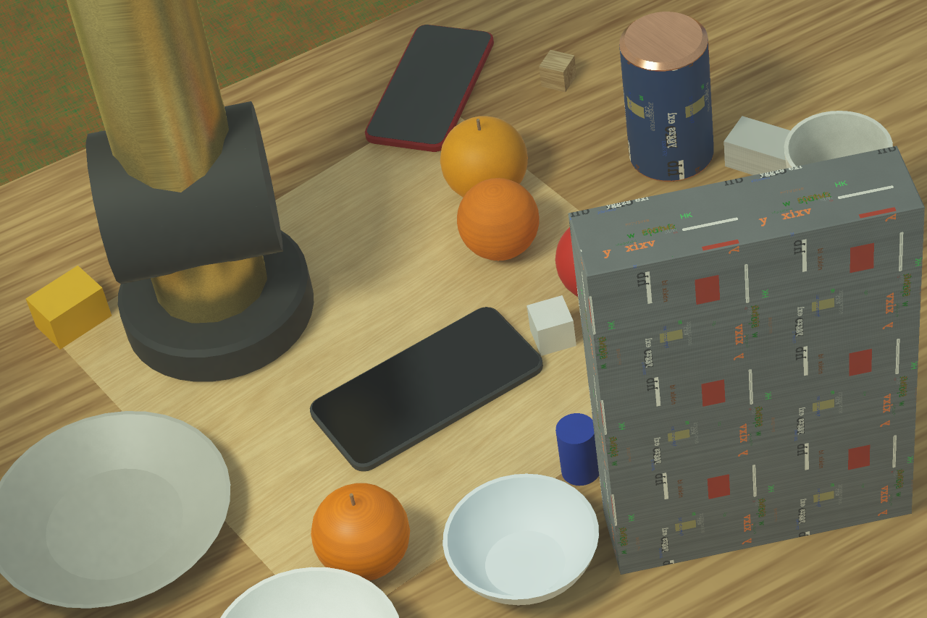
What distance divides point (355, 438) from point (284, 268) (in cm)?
15.9

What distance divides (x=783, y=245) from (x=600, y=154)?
49.3cm

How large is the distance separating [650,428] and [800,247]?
0.164 m

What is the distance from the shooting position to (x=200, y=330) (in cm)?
165.6

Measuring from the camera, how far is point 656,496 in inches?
57.17

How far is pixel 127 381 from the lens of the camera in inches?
66.08

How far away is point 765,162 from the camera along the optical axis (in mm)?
1731

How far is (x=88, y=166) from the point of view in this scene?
1.573m

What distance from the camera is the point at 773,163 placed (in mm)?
1727

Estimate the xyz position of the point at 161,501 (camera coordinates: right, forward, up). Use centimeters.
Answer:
(-21.2, 159.0, -13.5)

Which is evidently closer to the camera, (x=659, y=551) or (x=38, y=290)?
(x=659, y=551)

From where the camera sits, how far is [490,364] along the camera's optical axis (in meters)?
1.636

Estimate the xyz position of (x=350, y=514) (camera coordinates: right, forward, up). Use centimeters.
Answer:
(-7.4, 149.1, -13.5)

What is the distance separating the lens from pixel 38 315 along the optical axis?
170.3 centimetres

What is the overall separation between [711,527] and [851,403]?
0.440 feet

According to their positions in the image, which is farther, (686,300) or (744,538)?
(744,538)

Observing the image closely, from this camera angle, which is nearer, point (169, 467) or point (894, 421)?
point (894, 421)
